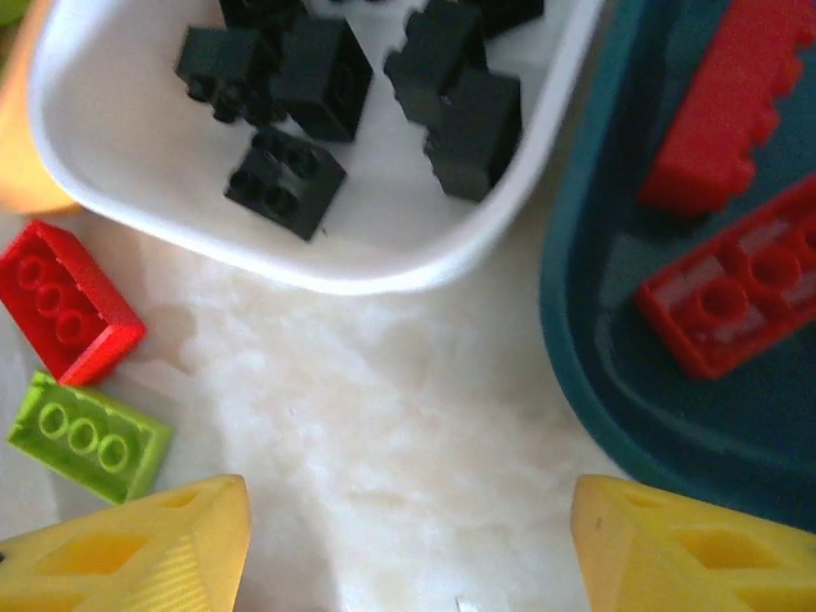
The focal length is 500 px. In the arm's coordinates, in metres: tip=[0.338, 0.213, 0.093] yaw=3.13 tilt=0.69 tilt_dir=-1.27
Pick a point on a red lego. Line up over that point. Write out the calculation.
Red lego: at (80, 325)
Spot straight below the gripper: (469, 459)
Offset right in the image ≈ -0.148 m
Offset up in the image ≈ 0.049 m
Image right, in the arm's axes = (cos(yaw), sin(yaw)) = (cos(3.13), sin(3.13)) = (-1.000, 0.012)
Image up, in the arm's axes = (-sin(yaw), cos(yaw)) = (-0.012, -1.000)
Move = offset right × image right + offset up × image up = -0.148 × (-1.000, 0.012) + 0.049 × (-0.012, -1.000) = (0.147, -0.051) m
Target = tip + move = (0.338, 0.213) + (0.147, -0.051) = (0.485, 0.162) m
Length of the move = √(0.147² + (-0.051)²) = 0.156 m
Lined up before the move (within 0.02 m)? 0.156 ≥ 0.02, so no
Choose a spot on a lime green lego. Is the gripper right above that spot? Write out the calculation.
Lime green lego: at (92, 439)
Spot straight below the gripper: (469, 459)
Offset right in the image ≈ -0.147 m
Offset up in the image ≈ 0.006 m
Image right, in the arm's axes = (cos(yaw), sin(yaw)) = (cos(3.13), sin(3.13)) = (-1.000, 0.012)
Image up, in the arm's axes = (-sin(yaw), cos(yaw)) = (-0.012, -1.000)
Move = offset right × image right + offset up × image up = -0.147 × (-1.000, 0.012) + 0.006 × (-0.012, -1.000) = (0.147, -0.008) m
Target = tip + move = (0.338, 0.213) + (0.147, -0.008) = (0.485, 0.205) m
Length of the move = √(0.147² + (-0.008)²) = 0.147 m
Lined up (within 0.02 m)? 0.147 ≥ 0.02, so no
